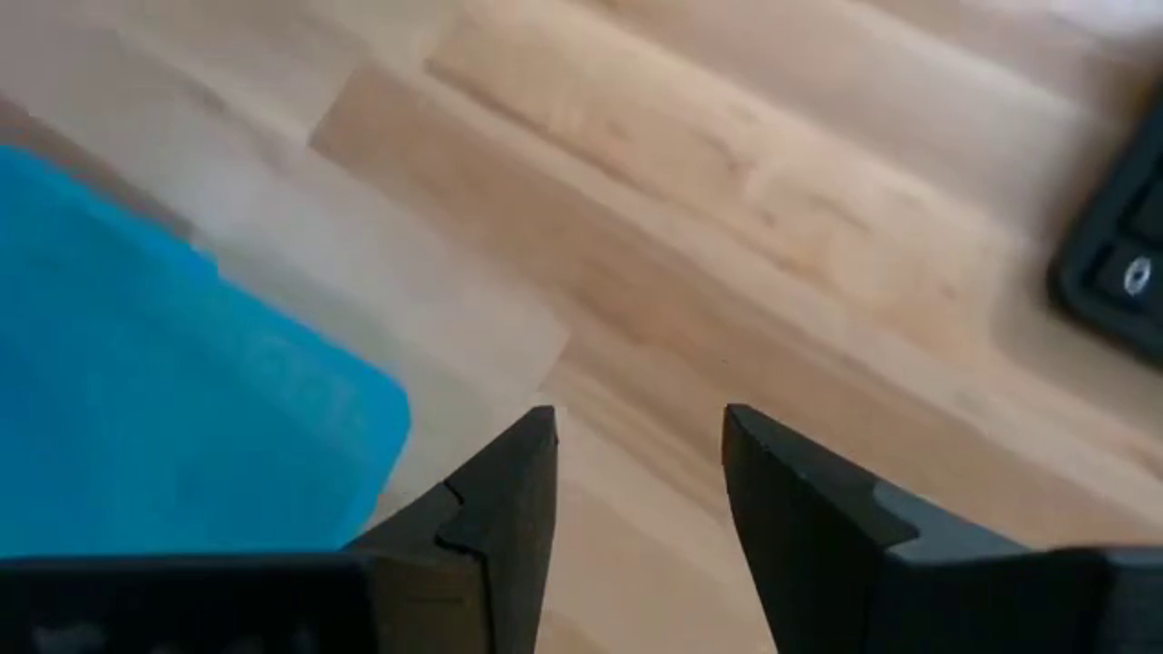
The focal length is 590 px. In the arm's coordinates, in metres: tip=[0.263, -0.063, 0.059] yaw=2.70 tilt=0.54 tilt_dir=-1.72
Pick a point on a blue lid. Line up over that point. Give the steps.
Blue lid: pixel (166, 409)
Going straight down, the gripper lands at: (667, 427)
Error right in the image ≈ -0.166 m
Error up in the image ≈ 0.005 m
Image right, in the arm's axes = (cos(yaw), sin(yaw)) = (cos(2.70), sin(2.70)) = (-0.904, 0.427)
Image up, in the arm's axes = (-sin(yaw), cos(yaw)) = (-0.427, -0.904)
Move = error right × image right + error up × image up = -0.166 × (-0.904, 0.427) + 0.005 × (-0.427, -0.904) = (0.148, -0.075) m
New position = tip + move = (0.263, -0.063) + (0.148, -0.075) = (0.411, -0.138) m
Length of the move = √(0.148² + (-0.075)²) = 0.166 m
Lined up before the move (within 0.02 m)? 0.166 ≥ 0.02, so no
